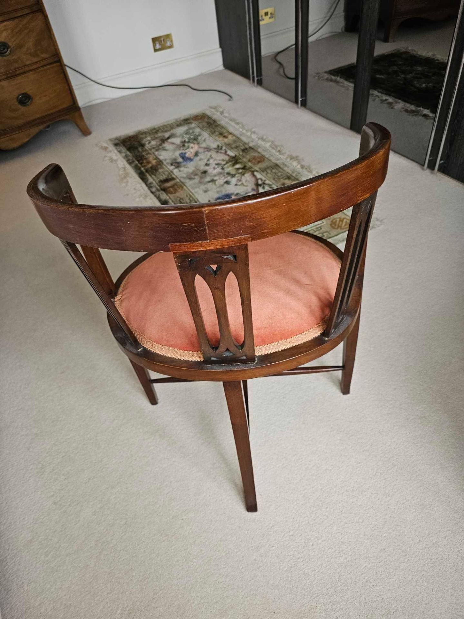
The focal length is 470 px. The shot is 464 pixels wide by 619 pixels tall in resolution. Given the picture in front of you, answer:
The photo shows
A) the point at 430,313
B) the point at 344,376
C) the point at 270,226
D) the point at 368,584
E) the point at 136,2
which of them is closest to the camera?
the point at 270,226

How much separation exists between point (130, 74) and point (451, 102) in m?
2.27

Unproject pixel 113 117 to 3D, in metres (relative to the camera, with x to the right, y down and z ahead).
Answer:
(-0.79, -1.28, 3.13)

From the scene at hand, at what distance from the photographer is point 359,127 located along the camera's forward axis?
8.14ft

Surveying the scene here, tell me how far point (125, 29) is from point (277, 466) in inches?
122

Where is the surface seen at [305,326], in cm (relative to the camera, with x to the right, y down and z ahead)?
(14, 3, 92)

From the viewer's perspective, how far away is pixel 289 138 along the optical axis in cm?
257

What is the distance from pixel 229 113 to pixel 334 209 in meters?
2.48

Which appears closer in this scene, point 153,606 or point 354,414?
point 153,606

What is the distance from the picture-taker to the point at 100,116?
3170 millimetres

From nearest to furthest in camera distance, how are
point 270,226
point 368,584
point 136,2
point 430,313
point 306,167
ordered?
point 270,226 < point 368,584 < point 430,313 < point 306,167 < point 136,2

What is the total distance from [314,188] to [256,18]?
110 inches

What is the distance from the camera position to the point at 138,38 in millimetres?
3219

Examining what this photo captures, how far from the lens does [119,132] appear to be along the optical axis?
2.94 m

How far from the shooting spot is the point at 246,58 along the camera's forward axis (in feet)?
10.5

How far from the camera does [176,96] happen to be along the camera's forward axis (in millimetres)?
3250

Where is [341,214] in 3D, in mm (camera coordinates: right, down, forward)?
(464, -403, 2000)

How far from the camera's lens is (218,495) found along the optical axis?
45.9 inches

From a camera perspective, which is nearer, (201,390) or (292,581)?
(292,581)

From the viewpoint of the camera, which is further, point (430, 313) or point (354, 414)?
point (430, 313)

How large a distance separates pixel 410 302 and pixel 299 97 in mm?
1786

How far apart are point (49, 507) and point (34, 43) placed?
2363 mm

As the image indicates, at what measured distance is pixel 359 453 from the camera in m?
1.21
